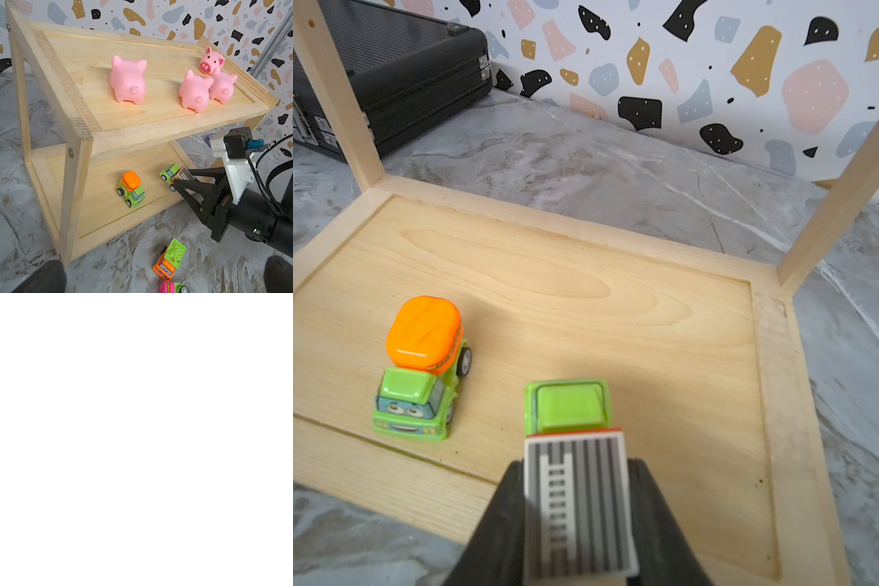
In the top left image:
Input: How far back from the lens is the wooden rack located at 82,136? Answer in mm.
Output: 130 millimetres
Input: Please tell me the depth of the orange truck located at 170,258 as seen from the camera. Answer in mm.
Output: 301 millimetres
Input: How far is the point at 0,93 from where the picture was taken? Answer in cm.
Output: 45.1 centimetres
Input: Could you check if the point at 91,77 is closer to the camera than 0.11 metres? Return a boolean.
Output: false
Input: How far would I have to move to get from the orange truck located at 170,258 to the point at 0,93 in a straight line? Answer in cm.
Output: 43.9 centimetres
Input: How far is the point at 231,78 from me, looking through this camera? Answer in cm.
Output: 25.4 centimetres
